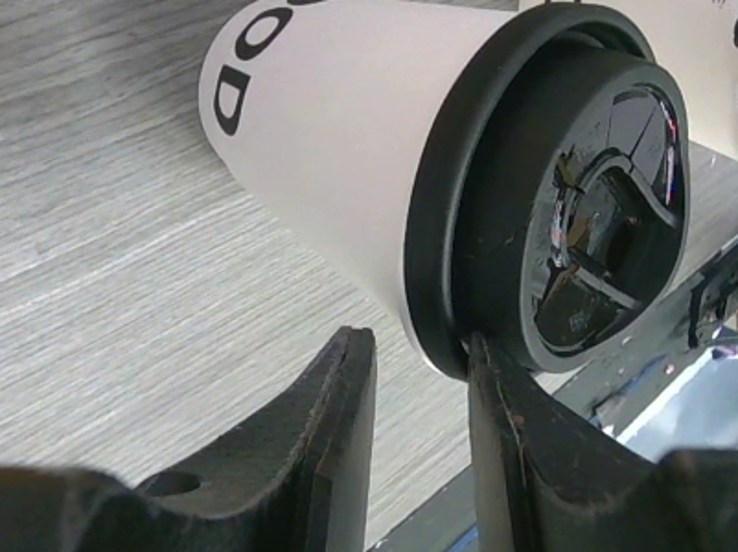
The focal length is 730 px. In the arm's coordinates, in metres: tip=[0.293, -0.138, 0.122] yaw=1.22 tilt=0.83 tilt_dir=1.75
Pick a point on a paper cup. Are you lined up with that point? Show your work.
Paper cup: at (365, 116)
Where the gripper would land if lowered vertically: (418, 339)
Offset right in the picture ≈ 0.008 m (measured in the arm's xy plane; from this camera angle, the point appears left of the landing spot)
Offset up in the picture ≈ 0.038 m
Picture right, in the arm's axes = (cos(yaw), sin(yaw)) = (cos(1.22), sin(1.22)) = (0.344, 0.939)
Picture up, in the arm's axes = (-sin(yaw), cos(yaw)) = (-0.939, 0.344)
Move = offset right × picture right + offset up × picture up = 0.008 × (0.344, 0.939) + 0.038 × (-0.939, 0.344) = (-0.033, 0.021) m
Goal = tip + move = (0.293, -0.138) + (-0.033, 0.021) = (0.260, -0.117) m
Length of the move = √((-0.033)² + 0.021²) = 0.039 m
Lined up (within 0.02 m)? 0.039 ≥ 0.02, so no
